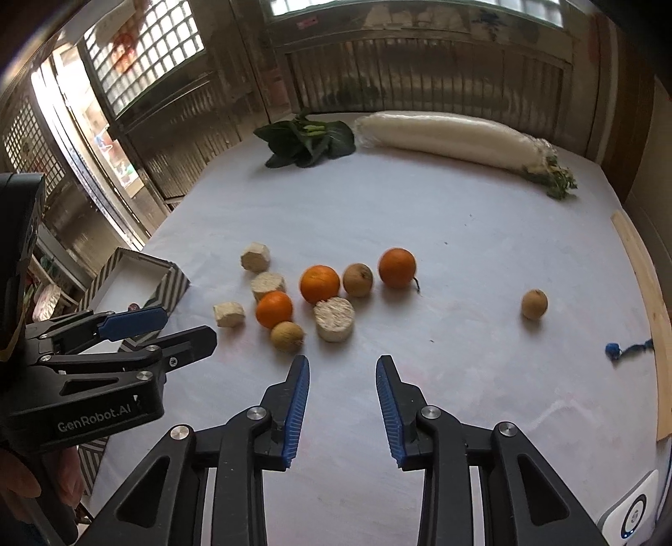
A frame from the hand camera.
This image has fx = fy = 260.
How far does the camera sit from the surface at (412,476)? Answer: Approximately 13.3 cm.
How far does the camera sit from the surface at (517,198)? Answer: Approximately 24.9 cm.
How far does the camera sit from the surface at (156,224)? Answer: Approximately 166.8 cm.
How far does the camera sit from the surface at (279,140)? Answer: Approximately 37.5 cm.
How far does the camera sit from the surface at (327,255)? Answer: Approximately 24.9 cm.
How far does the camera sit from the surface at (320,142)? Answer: Approximately 35.8 cm.
